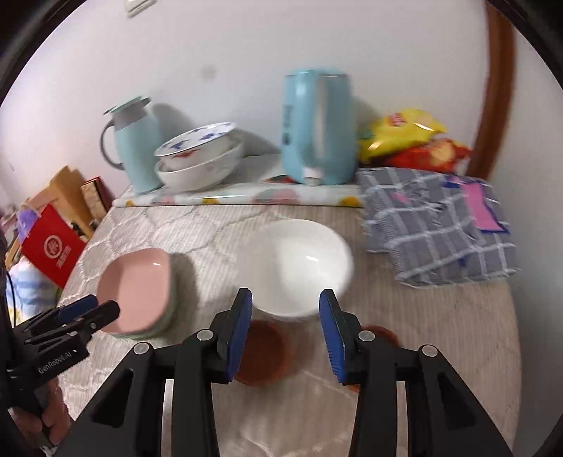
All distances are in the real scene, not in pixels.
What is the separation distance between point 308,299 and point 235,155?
0.958 ft

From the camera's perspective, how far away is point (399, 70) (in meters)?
0.298

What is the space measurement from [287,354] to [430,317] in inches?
7.11

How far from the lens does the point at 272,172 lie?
0.437m

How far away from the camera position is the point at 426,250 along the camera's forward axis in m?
0.230

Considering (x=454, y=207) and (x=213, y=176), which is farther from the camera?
(x=213, y=176)

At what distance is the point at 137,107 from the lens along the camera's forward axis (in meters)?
0.336

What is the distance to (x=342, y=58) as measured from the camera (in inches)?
12.16

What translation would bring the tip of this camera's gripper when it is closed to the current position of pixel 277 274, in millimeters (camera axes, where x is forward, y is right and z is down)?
(138, -12, 6)

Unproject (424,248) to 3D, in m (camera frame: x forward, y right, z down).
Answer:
(0.230, 0.173, 0.011)

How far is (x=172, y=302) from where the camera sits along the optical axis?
0.800 ft

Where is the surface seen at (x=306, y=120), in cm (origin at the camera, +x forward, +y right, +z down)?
(24.3, 2.6, -15.1)

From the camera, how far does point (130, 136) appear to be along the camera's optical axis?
35.3cm

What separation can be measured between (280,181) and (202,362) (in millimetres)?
380

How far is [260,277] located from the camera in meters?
0.250

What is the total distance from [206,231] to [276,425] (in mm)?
305

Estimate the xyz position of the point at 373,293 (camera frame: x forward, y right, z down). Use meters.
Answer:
(0.248, 0.108, 0.067)

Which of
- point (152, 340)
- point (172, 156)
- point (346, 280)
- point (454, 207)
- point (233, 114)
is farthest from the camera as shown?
point (233, 114)

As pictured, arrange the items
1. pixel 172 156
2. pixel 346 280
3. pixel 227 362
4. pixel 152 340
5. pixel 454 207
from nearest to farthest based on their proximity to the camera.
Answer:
pixel 227 362
pixel 346 280
pixel 152 340
pixel 454 207
pixel 172 156

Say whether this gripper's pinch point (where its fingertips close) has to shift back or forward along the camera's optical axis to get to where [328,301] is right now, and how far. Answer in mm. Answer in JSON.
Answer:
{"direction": "back", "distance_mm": 26}

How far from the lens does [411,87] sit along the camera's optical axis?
0.319 meters

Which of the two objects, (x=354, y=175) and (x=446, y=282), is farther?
(x=354, y=175)

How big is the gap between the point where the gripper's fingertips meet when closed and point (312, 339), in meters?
0.123

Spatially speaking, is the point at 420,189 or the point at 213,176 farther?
the point at 213,176

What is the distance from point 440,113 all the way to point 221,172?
1.653 ft

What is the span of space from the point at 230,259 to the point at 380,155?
323 millimetres

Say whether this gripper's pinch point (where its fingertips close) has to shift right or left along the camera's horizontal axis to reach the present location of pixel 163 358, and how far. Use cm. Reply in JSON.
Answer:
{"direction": "left", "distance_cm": 4.8}
